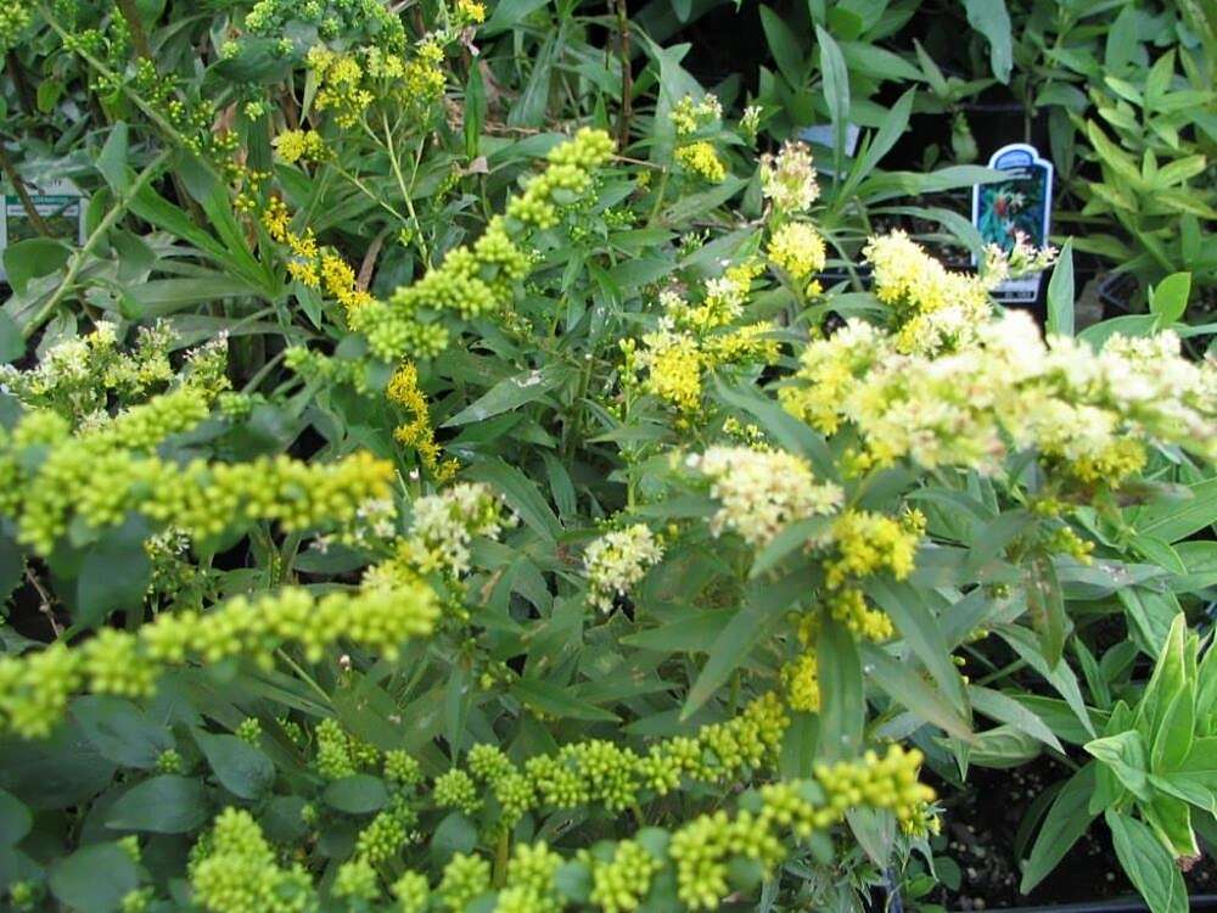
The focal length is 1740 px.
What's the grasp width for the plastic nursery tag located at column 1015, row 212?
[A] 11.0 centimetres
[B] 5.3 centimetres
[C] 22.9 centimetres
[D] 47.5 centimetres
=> [B]
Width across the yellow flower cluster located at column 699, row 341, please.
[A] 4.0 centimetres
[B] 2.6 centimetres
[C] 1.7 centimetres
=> [A]
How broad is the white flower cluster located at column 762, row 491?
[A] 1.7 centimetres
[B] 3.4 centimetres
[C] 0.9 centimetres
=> [B]
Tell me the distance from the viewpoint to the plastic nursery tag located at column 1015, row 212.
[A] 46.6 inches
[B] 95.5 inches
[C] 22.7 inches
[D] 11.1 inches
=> [A]
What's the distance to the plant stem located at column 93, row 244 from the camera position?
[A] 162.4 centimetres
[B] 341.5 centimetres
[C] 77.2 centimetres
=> [C]
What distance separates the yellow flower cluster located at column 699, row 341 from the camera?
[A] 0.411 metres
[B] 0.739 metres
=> [B]
